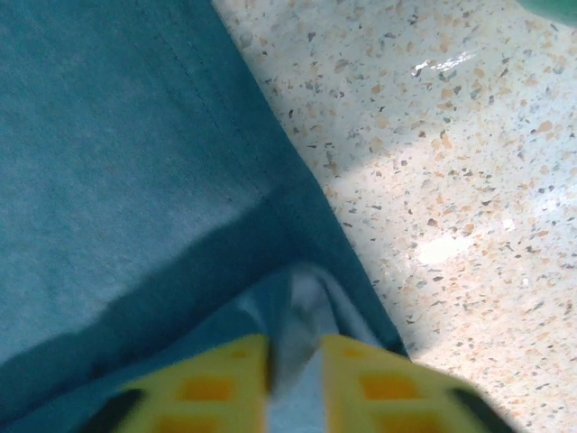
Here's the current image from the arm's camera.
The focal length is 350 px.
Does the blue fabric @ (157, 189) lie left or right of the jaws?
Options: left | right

left

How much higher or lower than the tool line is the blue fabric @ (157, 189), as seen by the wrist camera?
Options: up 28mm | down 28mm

up 28mm

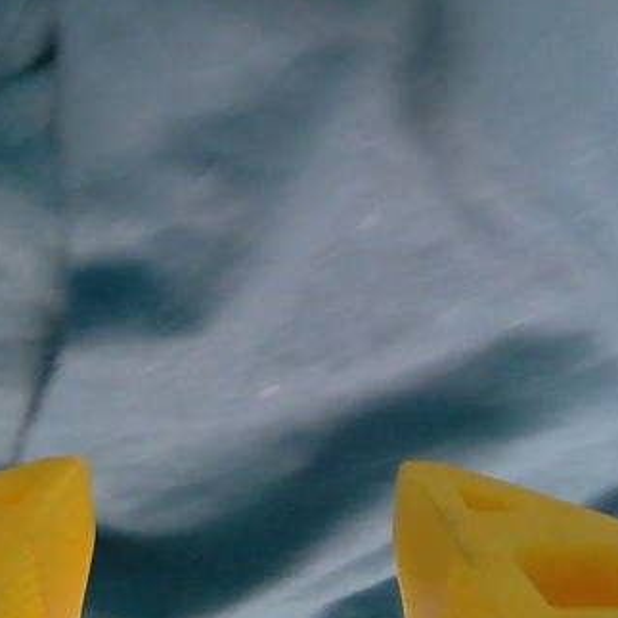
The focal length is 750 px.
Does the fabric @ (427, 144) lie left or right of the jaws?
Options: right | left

right

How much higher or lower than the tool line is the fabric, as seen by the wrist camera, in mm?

Up 19mm

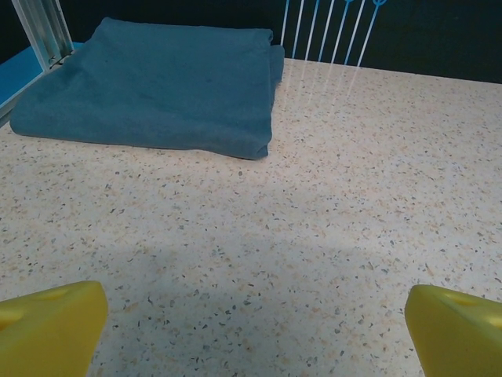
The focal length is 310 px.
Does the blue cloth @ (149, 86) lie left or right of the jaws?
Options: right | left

left

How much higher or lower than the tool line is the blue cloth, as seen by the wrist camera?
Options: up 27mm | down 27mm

up 27mm

